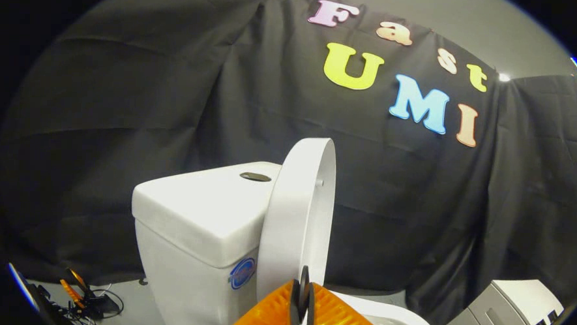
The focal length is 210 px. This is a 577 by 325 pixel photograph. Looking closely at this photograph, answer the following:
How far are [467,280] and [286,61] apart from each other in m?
1.70

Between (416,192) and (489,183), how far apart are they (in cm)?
50.7

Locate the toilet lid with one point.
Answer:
(298, 211)

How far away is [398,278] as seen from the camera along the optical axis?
100.6cm

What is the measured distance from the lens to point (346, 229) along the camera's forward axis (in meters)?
1.01

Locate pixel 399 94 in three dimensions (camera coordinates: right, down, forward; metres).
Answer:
(0.581, -0.444, 0.994)

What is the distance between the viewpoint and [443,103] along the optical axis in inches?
38.52

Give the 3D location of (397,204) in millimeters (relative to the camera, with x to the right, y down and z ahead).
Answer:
(567, 237, 990)

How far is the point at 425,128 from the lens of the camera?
38.71 inches

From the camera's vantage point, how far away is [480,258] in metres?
0.67

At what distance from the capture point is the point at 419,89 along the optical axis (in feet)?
3.24

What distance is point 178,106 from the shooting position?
0.84 meters

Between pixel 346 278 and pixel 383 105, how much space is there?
1119 mm

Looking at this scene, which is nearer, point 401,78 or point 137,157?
point 137,157

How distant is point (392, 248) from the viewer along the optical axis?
997 millimetres

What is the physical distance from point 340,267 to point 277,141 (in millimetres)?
843

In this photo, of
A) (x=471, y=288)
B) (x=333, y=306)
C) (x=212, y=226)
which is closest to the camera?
(x=333, y=306)

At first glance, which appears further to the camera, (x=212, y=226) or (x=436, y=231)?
(x=436, y=231)
